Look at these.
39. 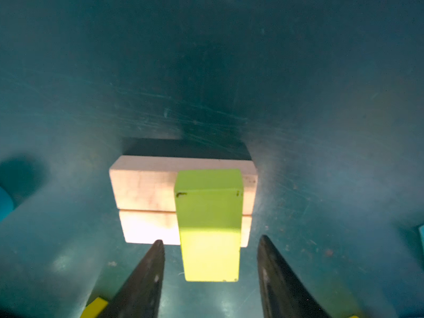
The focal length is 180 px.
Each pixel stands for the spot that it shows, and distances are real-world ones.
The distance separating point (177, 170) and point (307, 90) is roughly 0.072 m.
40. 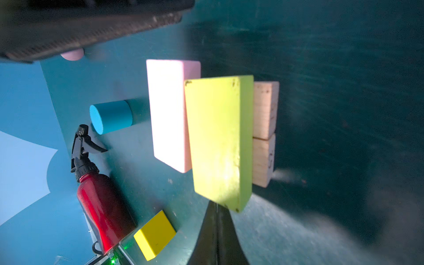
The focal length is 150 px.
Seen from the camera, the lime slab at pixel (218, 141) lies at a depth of 0.068 m.
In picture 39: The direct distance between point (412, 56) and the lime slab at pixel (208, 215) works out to 0.111 m.
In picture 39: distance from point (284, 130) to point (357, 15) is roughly 0.052 m
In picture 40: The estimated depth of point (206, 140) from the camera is 0.071 m.
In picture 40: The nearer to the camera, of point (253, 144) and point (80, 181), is point (253, 144).
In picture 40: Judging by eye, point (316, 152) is 0.073 m from the camera.
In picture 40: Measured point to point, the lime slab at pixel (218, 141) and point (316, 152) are 0.049 m apart.
